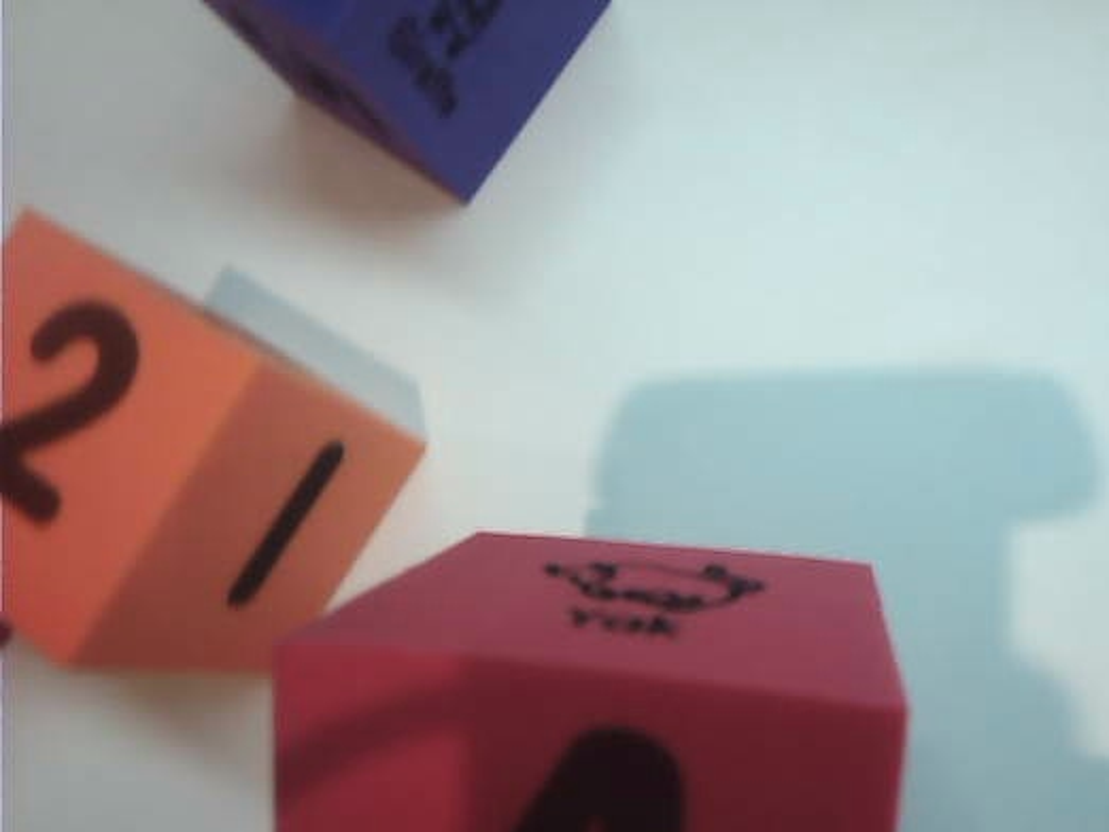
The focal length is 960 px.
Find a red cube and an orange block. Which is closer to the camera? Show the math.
Red cube: at (587, 775), depth ≈ 7.6 cm
Orange block: at (196, 476), depth ≈ 13.7 cm
Depths: 7.6 < 13.7
Closer to the camera: red cube
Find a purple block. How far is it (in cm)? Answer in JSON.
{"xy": [440, 79], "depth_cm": 16.7}
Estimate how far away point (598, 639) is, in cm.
8.3
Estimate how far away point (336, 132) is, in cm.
20.2
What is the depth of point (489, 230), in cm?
19.1
